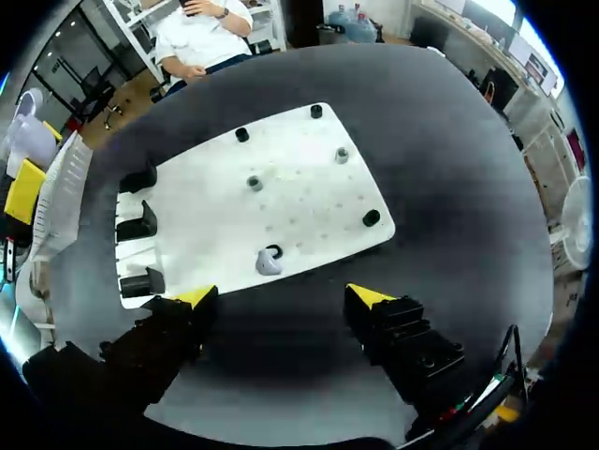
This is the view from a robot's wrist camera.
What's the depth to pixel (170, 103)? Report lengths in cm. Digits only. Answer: 25.1
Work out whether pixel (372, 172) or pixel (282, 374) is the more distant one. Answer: pixel (372, 172)
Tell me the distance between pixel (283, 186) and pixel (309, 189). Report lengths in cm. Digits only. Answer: 2.3
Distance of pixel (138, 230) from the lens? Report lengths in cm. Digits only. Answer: 15.6
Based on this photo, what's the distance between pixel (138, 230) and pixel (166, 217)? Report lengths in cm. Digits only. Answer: 3.4
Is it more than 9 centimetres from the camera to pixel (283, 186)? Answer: yes
